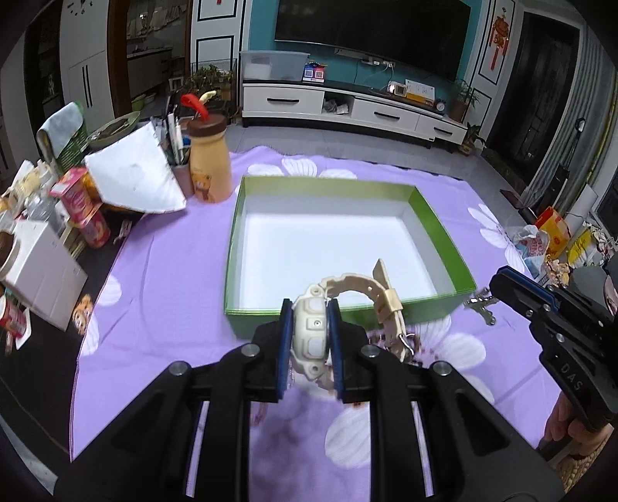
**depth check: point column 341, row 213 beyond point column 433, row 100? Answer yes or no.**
no

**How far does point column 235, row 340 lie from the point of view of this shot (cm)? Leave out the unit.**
23.4

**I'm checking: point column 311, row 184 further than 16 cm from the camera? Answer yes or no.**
yes

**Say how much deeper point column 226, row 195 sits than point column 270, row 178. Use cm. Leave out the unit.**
6.2

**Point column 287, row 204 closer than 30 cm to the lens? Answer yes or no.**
no

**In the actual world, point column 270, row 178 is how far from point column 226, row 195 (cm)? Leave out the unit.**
10.8

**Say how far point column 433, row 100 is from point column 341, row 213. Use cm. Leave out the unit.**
220.2

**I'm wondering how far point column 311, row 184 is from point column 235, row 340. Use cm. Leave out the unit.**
23.2

